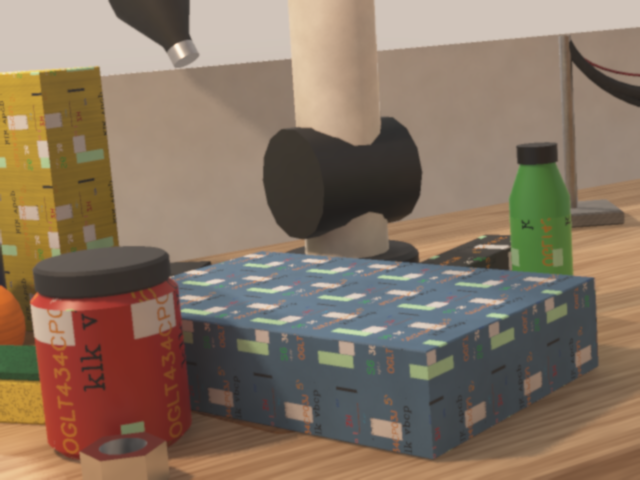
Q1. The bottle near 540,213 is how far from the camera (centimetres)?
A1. Around 85.9 centimeters

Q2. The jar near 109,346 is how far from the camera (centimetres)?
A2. Around 63.4 centimeters

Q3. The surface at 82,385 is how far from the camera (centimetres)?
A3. Around 63.8 centimeters

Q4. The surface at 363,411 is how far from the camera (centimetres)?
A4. Around 63.4 centimeters

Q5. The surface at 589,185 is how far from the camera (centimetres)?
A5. Around 176.1 centimeters

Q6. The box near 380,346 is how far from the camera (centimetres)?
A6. Around 61.9 centimeters

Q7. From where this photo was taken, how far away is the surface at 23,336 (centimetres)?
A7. Around 84.1 centimeters

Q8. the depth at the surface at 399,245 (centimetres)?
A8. Around 102.2 centimeters

